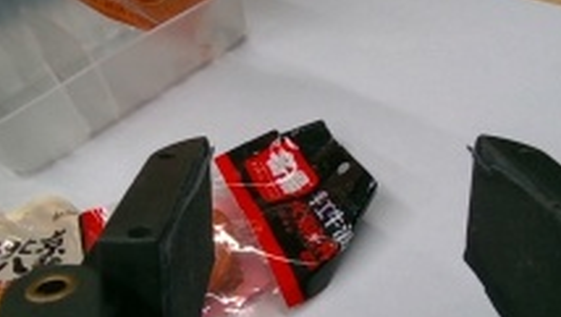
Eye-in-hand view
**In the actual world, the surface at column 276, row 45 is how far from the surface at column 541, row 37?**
~7.7 inches

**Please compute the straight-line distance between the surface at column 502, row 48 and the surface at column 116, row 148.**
~10.8 inches

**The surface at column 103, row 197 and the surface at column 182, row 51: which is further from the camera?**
the surface at column 182, row 51

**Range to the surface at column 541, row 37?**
~15.1 inches

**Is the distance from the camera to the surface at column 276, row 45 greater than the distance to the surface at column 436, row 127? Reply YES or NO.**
YES

